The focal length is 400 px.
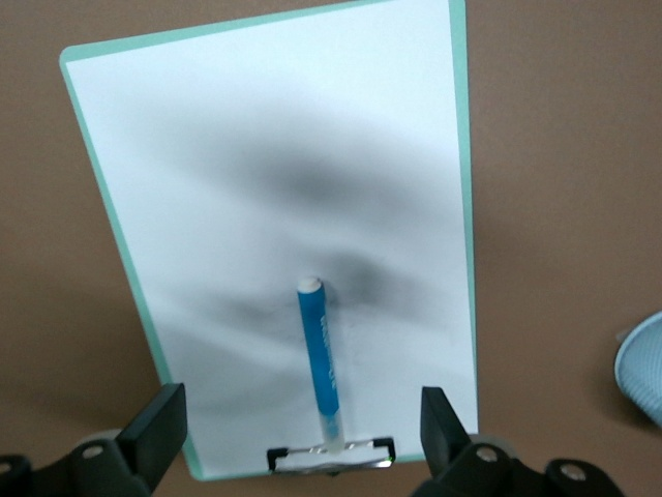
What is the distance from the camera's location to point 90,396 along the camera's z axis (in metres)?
0.290

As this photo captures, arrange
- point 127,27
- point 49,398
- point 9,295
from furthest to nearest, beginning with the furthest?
point 49,398 > point 9,295 > point 127,27

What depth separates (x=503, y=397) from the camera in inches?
11.29

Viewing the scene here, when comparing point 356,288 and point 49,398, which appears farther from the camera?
point 49,398

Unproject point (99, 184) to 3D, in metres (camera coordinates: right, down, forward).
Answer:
(-0.142, -0.040, 0.241)

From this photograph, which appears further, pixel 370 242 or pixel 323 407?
pixel 323 407

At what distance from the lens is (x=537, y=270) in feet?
0.841

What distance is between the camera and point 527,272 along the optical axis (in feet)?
0.842

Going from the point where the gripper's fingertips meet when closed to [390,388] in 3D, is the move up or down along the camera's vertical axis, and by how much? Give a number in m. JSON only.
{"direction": "down", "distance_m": 0.038}

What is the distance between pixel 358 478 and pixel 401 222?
0.687 ft

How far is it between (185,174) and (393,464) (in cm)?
25.9

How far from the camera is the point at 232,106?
226 millimetres

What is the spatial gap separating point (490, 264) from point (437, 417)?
0.153 meters

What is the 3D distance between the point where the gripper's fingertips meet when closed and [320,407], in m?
0.124

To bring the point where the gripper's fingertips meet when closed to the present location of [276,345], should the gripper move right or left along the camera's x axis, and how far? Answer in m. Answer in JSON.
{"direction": "left", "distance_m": 0.028}

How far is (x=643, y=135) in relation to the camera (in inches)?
9.06

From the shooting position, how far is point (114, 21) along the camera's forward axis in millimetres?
214

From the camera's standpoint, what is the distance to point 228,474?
0.310 metres

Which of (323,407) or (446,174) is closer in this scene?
(446,174)

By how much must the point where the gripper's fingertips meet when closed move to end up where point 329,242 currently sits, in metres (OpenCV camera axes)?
(0.008, -0.064, 0.086)

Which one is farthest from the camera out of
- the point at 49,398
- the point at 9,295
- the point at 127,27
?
the point at 49,398

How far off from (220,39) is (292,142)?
0.216 ft

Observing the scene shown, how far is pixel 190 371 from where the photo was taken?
0.281 meters

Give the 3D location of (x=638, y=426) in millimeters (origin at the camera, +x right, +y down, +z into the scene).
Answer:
(226, 130, 294)

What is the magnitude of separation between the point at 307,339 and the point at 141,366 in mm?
124

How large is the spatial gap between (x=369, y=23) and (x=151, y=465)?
22.1 cm

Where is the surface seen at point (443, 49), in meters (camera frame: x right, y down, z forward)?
(0.060, -0.109, 0.216)
